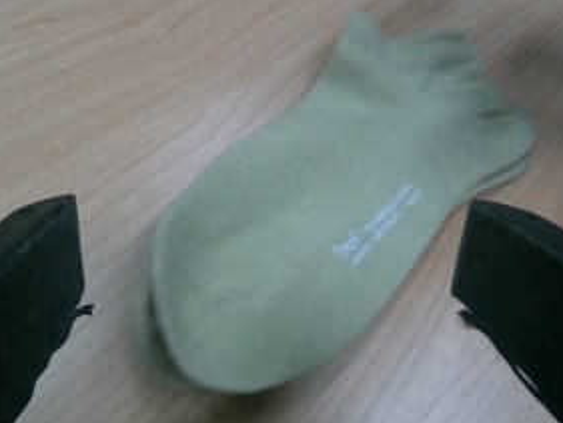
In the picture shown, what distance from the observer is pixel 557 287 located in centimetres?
7.5

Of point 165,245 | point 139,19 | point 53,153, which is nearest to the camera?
point 165,245

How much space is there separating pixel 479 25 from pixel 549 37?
40 mm

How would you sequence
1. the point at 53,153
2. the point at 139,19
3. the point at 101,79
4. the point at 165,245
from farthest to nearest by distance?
the point at 139,19
the point at 101,79
the point at 53,153
the point at 165,245

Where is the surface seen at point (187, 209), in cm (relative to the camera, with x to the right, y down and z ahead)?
(-3.2, -0.1, 14.3)

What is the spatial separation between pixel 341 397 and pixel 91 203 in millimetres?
110

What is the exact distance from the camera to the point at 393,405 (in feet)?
0.469

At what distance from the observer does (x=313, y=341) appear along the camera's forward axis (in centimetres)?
14.7

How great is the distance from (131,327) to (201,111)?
0.316 feet

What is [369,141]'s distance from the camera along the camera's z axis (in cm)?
19.0

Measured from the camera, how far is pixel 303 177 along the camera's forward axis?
6.90 inches

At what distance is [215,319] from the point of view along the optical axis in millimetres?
143

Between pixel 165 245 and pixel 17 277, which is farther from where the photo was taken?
pixel 165 245

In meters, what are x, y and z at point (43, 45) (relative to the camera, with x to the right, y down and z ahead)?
(-0.111, -0.077, 0.188)

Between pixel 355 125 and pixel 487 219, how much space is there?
0.109m

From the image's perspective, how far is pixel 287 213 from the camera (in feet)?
0.555

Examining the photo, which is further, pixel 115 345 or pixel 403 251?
pixel 403 251

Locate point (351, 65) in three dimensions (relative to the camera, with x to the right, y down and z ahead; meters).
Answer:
(0.030, -0.063, 0.192)

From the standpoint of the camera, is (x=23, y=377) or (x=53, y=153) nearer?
(x=23, y=377)

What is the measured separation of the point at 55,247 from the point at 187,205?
0.066m

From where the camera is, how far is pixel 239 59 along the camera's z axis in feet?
0.676

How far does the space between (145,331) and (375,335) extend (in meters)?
0.077

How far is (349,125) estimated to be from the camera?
0.191 m
